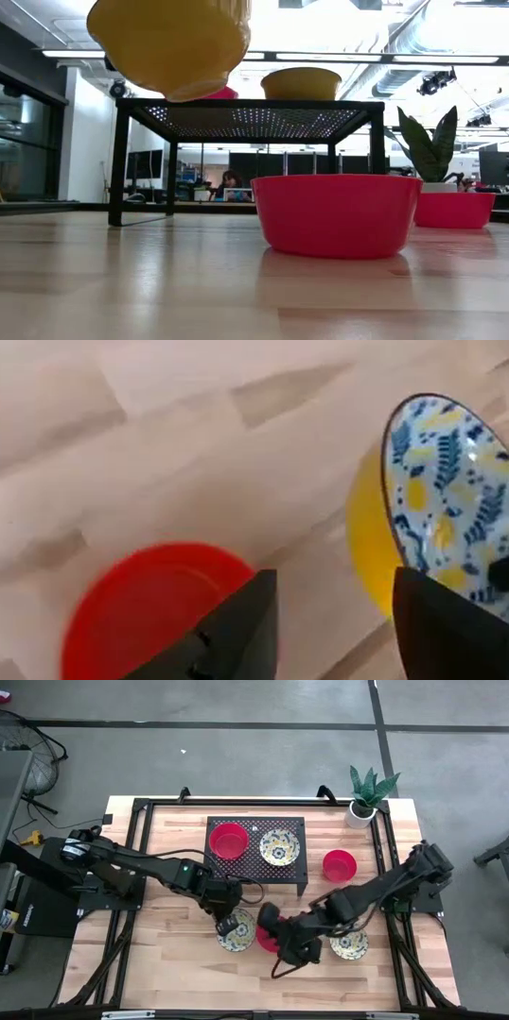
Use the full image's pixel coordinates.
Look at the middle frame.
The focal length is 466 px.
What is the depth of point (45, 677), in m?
0.26
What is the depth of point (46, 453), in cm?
26.6
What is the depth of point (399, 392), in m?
0.40
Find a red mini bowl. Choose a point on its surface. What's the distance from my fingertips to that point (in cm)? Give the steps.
Where the fingertips would meet: at (342, 588), depth ≈ 10.9 cm
Red mini bowl: at (152, 613), depth ≈ 28.5 cm
Forward = object depth - fingertip depth = 28.5 - 10.9 = 17.6 cm
Right of the fingertips ≈ -10.0 cm
Down from the fingertips ≈ 4.6 cm
Distance = √(forward² + right² + down²) = √(17.6² + (-10.0)² + 4.6²) = 20.8 cm
